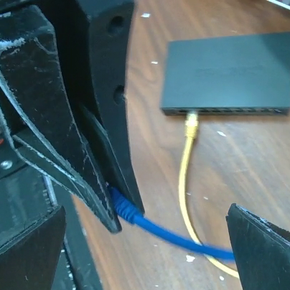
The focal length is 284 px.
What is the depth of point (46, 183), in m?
0.432
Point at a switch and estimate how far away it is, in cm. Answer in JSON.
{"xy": [228, 72], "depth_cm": 35.2}
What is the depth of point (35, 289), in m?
0.108
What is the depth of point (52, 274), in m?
0.128
